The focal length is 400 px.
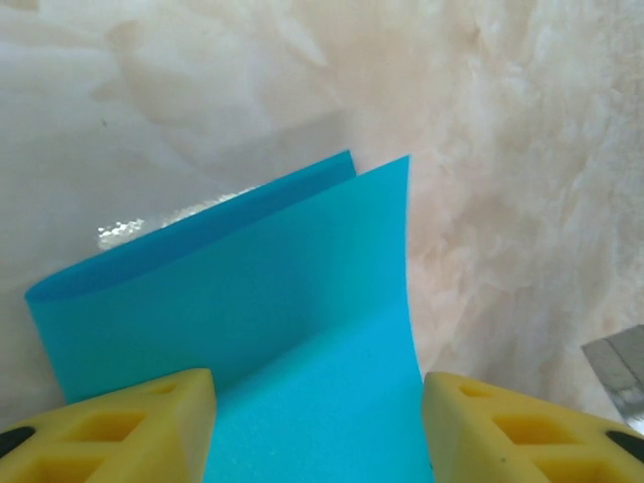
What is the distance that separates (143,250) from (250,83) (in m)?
0.050

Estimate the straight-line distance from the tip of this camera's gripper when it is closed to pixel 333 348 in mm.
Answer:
34

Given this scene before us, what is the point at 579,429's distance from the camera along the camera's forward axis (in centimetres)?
6.4

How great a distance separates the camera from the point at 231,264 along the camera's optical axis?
0.103 meters

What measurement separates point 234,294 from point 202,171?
1.30 inches

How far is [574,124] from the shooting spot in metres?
0.217

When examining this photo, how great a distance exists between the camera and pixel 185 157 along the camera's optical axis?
92 mm

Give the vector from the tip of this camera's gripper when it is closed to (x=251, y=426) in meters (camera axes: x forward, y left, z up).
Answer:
(0.017, 0.019, -0.017)

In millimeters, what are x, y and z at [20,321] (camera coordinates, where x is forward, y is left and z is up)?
(75, 57, -15)

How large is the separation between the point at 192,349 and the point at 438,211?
10.0 centimetres

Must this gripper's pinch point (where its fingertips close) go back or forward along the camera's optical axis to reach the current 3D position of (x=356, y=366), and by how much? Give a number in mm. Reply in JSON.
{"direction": "forward", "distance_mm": 39}

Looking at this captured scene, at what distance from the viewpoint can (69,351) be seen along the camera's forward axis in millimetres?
80

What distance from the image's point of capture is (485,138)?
6.55 inches

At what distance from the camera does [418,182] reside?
14.2 cm

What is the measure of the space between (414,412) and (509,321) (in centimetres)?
6.9

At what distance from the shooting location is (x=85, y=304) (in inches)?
3.22

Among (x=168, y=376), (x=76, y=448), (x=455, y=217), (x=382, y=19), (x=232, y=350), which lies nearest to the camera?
(x=76, y=448)

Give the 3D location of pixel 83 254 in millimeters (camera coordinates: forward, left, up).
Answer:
(81, 48, -2)

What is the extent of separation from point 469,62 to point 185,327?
14.5 centimetres

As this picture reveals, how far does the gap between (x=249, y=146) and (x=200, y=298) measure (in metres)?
0.041

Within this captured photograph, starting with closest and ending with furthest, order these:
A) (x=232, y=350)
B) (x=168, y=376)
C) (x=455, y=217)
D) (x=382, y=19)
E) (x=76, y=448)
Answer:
(x=76, y=448) → (x=168, y=376) → (x=232, y=350) → (x=382, y=19) → (x=455, y=217)

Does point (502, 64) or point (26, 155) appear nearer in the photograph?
point (26, 155)

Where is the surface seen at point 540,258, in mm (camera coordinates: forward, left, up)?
(200, -115, -7)

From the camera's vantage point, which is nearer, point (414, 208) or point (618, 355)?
point (618, 355)

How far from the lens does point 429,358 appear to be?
0.151 metres

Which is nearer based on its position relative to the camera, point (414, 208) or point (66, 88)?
point (66, 88)

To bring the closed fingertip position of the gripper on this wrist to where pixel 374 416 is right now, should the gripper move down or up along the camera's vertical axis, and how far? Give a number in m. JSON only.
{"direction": "down", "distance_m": 0.027}
